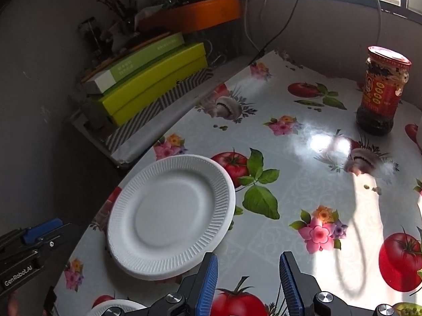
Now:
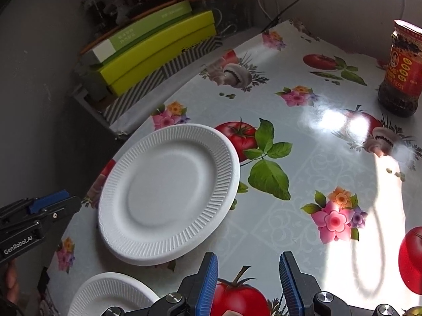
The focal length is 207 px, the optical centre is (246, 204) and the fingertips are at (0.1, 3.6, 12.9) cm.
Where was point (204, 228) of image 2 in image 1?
[207, 245]
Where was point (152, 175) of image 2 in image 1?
[157, 201]
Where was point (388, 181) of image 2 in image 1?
[366, 195]
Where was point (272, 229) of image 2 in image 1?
[265, 244]
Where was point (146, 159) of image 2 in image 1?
[150, 186]
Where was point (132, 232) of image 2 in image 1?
[141, 252]
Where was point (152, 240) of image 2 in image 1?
[160, 258]
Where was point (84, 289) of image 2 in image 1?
[95, 307]
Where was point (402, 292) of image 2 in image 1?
[385, 291]
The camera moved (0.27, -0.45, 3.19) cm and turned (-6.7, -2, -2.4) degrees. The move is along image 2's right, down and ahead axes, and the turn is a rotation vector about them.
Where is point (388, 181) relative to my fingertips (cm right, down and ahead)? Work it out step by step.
Match in image 1: (366, 195)
Lens distortion: too large to triangulate
Depth by eye ≈ 18.0 cm
Right of the camera ≈ 15.0 cm
Down from the camera ≈ -2.5 cm
Offset = (right, down, depth) - fingertips = (15.0, -2.5, 18.0) - (0.1, 3.6, 12.9) = (14.9, -6.1, 5.1) cm
If I closed now, would that point be between the fingertips? no
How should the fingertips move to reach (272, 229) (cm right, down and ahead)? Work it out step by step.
Match in image 1: (265, 244)
Lens distortion: small
Without the rotation = (265, 244) rotated by (6.7, 2, 2.4) degrees = (271, 220)
Disparity in y = 220 - 229 = -9 px, too small to triangulate
Depth by eye ≈ 18.1 cm
Right of the camera = (x - centre x) · depth / focal length = (272 - 246) · 18.1 / 207 = 2.3 cm
Down from the camera = (y - centre y) · depth / focal length = (229 - 204) · 18.1 / 207 = 2.2 cm
Offset = (right, down, depth) - fingertips = (2.3, 2.2, 18.1) - (0.1, 3.6, 12.9) = (2.2, -1.4, 5.2) cm
If I closed now, would that point be between the fingertips? no
